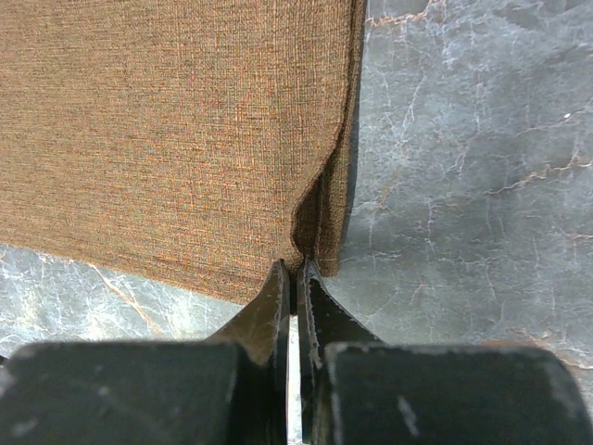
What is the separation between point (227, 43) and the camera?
139 millimetres

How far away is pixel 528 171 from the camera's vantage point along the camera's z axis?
0.118 metres

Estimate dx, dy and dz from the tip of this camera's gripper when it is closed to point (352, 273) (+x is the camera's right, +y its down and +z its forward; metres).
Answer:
(0.021, 0.002, 0.002)

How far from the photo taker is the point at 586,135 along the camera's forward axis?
0.110 metres

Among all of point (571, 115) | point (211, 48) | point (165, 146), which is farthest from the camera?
point (165, 146)

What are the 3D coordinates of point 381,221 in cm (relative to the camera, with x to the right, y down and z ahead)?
(3.0, 0.0, 14.0)

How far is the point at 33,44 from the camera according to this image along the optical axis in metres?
0.172

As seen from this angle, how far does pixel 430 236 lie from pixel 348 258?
0.101 ft

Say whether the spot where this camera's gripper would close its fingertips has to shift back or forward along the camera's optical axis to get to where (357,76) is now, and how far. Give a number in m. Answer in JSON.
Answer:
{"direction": "back", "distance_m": 0.022}

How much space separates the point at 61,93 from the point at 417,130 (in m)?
0.152

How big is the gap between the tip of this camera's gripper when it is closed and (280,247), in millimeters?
13

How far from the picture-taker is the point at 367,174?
0.137 metres

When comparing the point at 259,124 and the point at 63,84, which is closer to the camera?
the point at 259,124

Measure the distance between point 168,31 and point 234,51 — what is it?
0.028 meters

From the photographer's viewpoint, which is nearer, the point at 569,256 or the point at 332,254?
the point at 569,256

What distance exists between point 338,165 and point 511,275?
6.8 centimetres

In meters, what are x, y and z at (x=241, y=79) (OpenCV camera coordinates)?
(-0.019, -0.051, 0.142)

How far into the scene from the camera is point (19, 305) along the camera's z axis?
0.243 m

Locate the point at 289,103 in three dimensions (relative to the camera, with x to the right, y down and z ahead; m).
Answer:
(-0.002, -0.041, 0.138)

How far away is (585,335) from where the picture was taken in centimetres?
12.7

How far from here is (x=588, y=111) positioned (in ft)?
0.355

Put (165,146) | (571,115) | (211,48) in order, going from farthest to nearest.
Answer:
(165,146), (211,48), (571,115)

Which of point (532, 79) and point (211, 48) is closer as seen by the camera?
point (532, 79)

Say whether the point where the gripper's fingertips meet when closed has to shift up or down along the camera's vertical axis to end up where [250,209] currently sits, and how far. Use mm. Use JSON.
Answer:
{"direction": "up", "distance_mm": 23}

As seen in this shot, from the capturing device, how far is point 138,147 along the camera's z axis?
0.168 m

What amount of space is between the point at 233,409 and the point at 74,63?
0.179m
